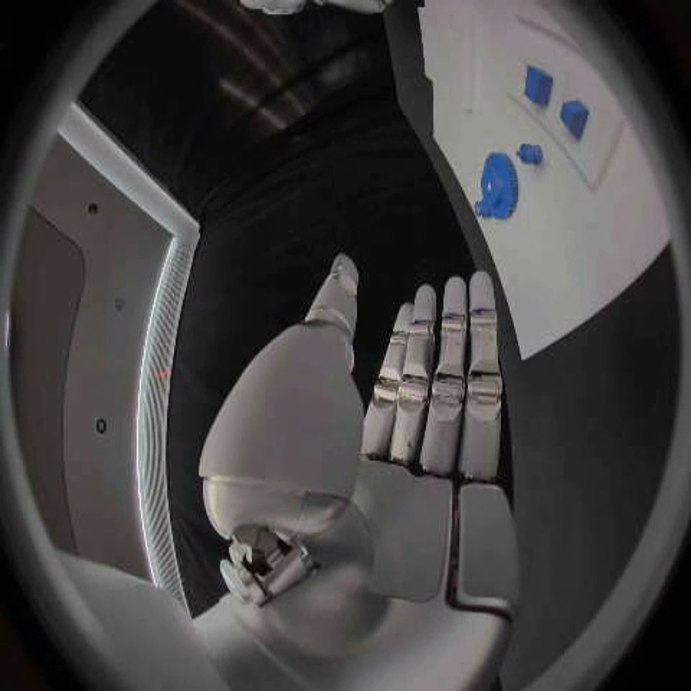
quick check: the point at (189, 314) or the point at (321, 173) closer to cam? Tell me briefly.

It's the point at (321, 173).

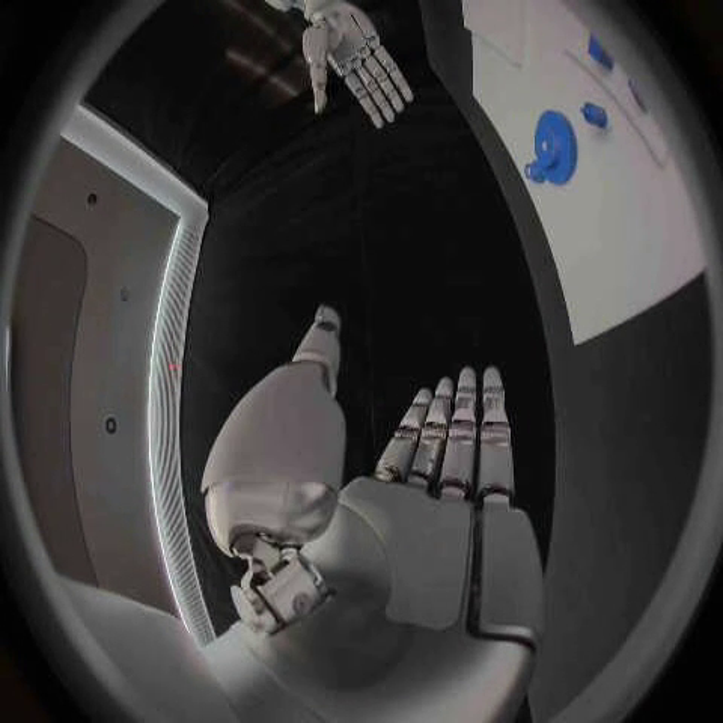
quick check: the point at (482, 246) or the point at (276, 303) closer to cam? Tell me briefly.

It's the point at (482, 246).

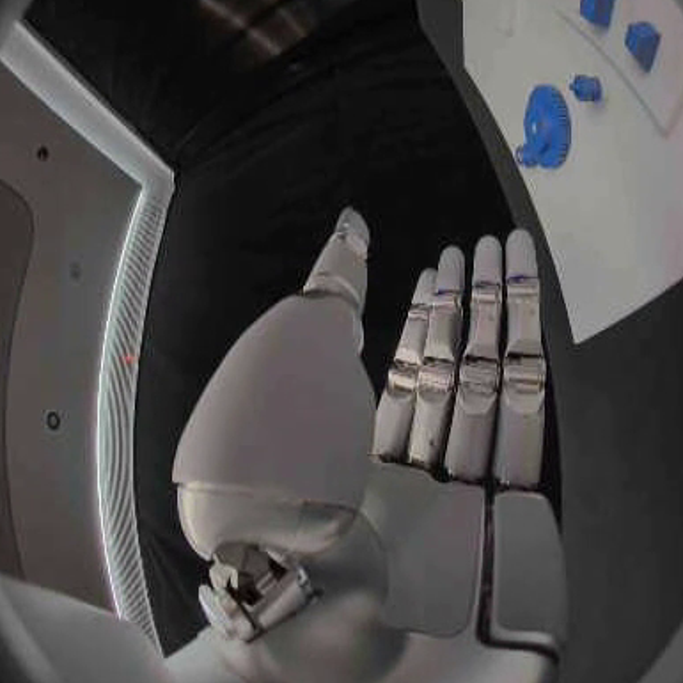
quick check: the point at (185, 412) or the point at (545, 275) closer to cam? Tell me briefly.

It's the point at (545, 275).

